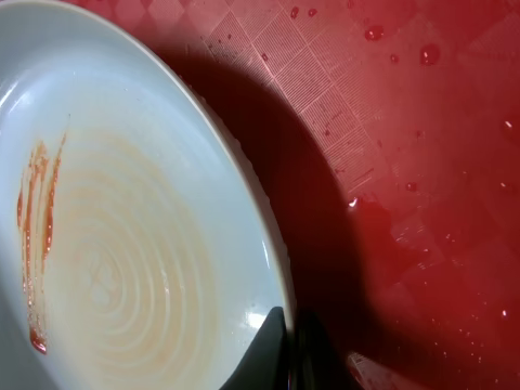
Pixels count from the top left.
> Move the end effector until it points at the tray at pixel (447, 163) — how far in each direction, sideways and vertical?
Right 3.5 cm / up 4.5 cm
> State the distance between the gripper fingertips and the plate at pixel (112, 249).
7.4 cm
> What's the depth to the tray at pixel (447, 163)?
7.9 cm
